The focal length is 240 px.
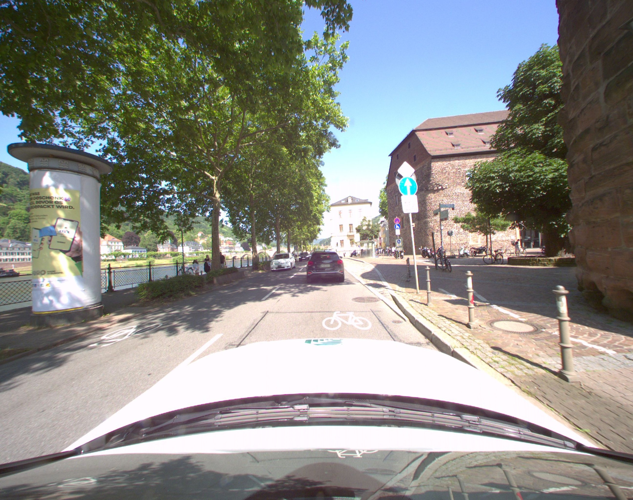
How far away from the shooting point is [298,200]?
90.2 ft

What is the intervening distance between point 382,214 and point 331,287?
68394mm

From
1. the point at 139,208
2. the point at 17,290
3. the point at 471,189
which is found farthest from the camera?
the point at 139,208

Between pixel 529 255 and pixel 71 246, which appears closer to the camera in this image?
pixel 71 246

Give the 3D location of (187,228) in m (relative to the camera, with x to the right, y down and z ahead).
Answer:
(-10.72, -1.61, 19.02)

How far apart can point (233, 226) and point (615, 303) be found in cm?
3490

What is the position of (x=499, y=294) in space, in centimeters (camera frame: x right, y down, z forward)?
(443, 111, 587)

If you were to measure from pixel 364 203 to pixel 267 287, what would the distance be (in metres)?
56.9

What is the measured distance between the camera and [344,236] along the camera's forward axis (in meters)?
64.8

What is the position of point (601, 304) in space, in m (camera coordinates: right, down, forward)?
(4.62, 0.90, 3.90)

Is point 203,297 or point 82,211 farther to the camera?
point 203,297

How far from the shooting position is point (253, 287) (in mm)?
10936

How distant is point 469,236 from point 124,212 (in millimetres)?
37854

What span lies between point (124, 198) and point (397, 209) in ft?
139

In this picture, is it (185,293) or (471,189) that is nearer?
(185,293)

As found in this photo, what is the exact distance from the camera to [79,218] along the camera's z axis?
20.0ft

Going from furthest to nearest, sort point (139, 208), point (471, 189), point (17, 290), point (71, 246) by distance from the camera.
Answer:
point (139, 208) → point (471, 189) → point (17, 290) → point (71, 246)

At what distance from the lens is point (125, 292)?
1090 centimetres

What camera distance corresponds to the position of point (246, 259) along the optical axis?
99.2 ft

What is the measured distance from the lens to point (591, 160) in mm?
3888

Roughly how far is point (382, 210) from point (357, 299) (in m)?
70.1

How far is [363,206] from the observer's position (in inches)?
2525

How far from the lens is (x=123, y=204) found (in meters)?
13.8
